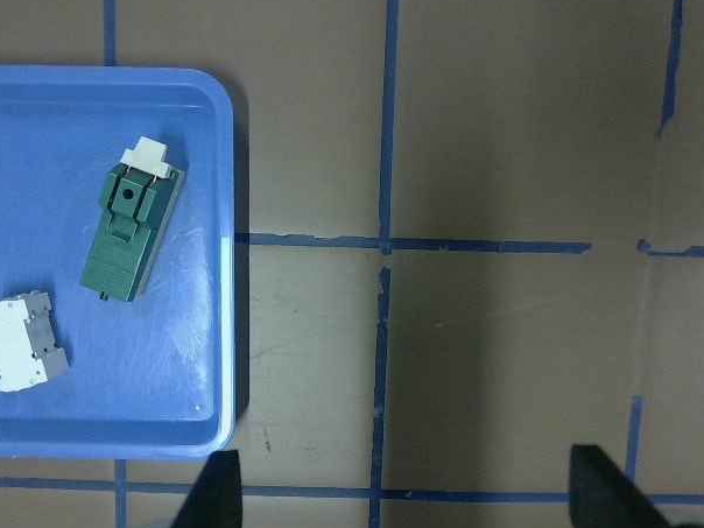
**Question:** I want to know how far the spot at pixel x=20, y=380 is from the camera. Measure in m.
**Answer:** ~0.466 m

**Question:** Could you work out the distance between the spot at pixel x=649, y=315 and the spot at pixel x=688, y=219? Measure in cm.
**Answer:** ~9.3 cm

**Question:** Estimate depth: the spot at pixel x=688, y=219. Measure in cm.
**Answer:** ~48.0 cm

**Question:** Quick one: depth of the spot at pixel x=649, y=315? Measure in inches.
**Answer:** ~19.3 in

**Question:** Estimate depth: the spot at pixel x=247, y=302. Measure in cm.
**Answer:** ~49.2 cm

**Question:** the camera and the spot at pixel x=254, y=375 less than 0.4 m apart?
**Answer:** no

